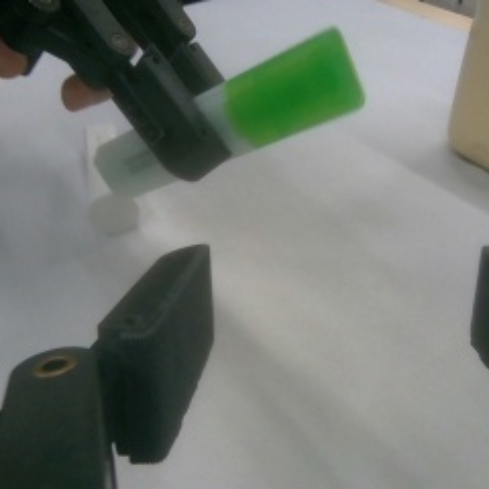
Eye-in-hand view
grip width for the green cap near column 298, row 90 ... 2 cm.
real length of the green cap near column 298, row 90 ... 4 cm.
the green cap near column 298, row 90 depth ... 13 cm.
